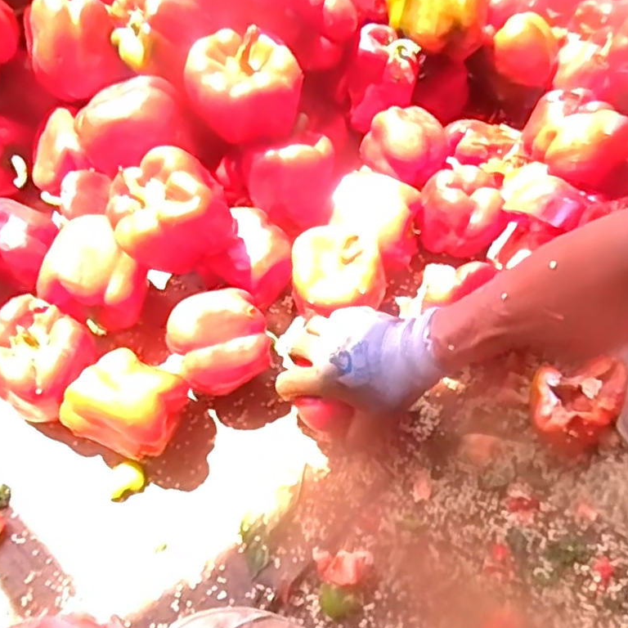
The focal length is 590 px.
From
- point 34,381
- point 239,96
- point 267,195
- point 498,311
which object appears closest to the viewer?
point 498,311

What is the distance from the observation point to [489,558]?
1.812 ft

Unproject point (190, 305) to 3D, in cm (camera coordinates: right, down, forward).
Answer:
(-11.2, -0.8, 53.7)

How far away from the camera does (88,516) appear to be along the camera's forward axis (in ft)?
1.774

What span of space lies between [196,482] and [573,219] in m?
0.441

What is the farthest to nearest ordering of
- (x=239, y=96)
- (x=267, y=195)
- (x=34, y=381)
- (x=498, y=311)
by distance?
(x=267, y=195), (x=239, y=96), (x=34, y=381), (x=498, y=311)

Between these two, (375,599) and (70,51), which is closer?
(375,599)

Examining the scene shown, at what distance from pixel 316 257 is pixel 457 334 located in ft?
0.654

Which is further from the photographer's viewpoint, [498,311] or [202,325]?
[202,325]

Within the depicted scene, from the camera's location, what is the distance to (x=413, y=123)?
0.656 m

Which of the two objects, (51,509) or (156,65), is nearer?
(51,509)

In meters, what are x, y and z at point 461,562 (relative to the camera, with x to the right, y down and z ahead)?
(0.137, 0.231, 0.545)

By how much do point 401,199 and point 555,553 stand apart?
1.244 feet

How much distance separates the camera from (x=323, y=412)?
53.7 centimetres

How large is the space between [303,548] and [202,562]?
0.302 feet

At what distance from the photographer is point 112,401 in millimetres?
491

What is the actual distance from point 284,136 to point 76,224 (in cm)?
23.4

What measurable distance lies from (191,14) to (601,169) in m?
0.452

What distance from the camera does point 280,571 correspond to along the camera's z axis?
0.531 metres

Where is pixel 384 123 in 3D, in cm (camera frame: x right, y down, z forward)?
(7.9, -21.3, 65.8)

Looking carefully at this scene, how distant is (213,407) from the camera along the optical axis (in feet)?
1.955

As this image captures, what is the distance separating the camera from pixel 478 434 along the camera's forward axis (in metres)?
0.605

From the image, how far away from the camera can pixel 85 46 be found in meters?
0.603
